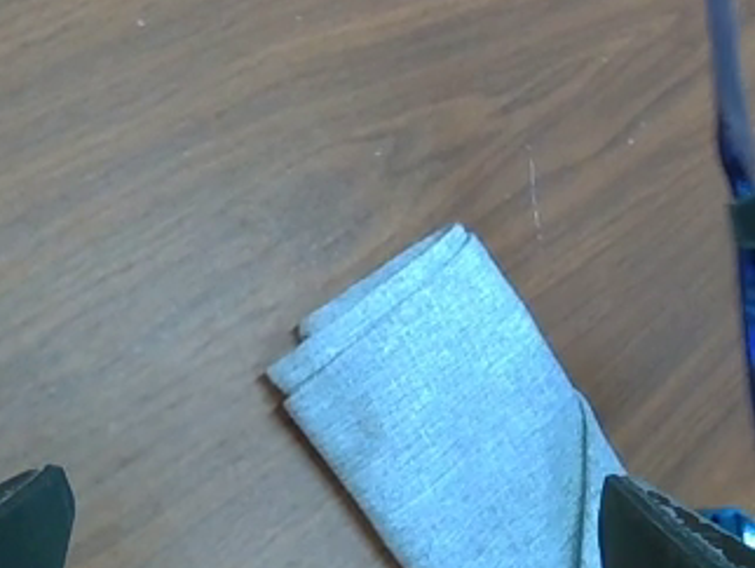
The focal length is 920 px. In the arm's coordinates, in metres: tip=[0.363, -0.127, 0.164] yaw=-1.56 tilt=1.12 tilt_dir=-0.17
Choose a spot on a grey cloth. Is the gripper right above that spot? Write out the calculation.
Grey cloth: pixel (425, 388)
Spot straight below the gripper: (180, 531)
Offset right in the picture ≈ 0.071 m
Offset up in the picture ≈ 0.045 m
Picture right, in the arm's axes = (cos(yaw), sin(yaw)) = (cos(-1.56), sin(-1.56)) = (0.011, -1.000)
Picture up, in the arm's axes = (-sin(yaw), cos(yaw)) = (1.000, 0.011)
Move = offset right × picture right + offset up × picture up = 0.071 × (0.011, -1.000) + 0.045 × (1.000, 0.011) = (0.046, -0.071) m
Target = tip + move = (0.363, -0.127) + (0.046, -0.071) = (0.409, -0.198) m
Length of the move = √(0.046² + (-0.071)²) = 0.085 m
Lined up (within 0.02 m)? 0.085 ≥ 0.02, so no
